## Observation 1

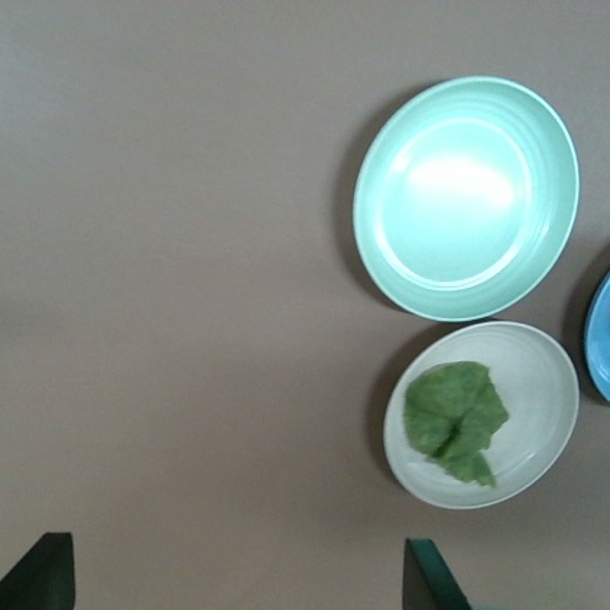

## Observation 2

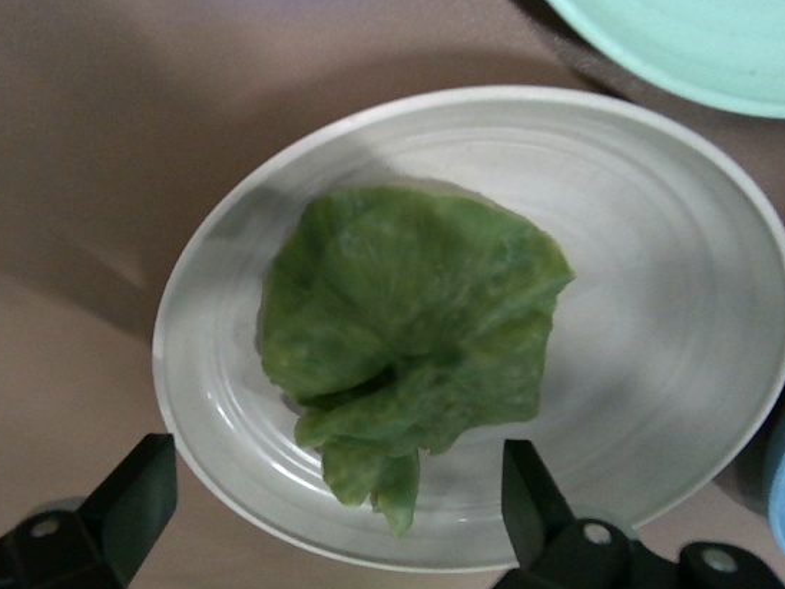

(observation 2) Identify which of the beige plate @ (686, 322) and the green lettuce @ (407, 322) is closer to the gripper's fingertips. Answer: the green lettuce
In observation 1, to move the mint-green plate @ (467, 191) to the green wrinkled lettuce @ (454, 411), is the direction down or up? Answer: down
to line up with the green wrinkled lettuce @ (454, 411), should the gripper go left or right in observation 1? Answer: right
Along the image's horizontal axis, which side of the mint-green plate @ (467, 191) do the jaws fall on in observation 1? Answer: left
